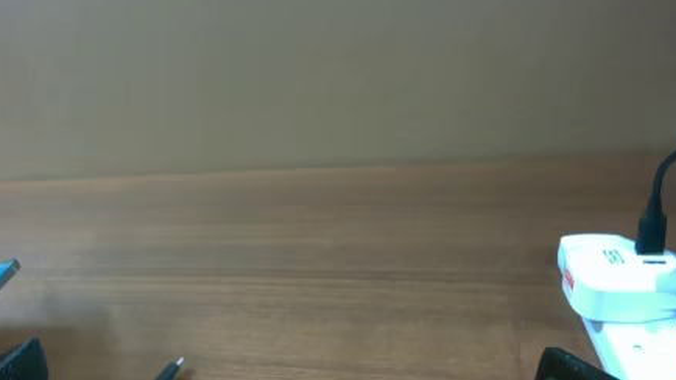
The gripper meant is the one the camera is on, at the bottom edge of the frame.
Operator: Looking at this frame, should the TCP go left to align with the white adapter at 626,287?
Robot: no
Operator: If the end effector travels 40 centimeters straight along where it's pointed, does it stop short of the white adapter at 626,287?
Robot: no
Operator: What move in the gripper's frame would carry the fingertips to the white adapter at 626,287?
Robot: 19.6 centimeters right, 10.5 centimeters down and 17.2 centimeters forward
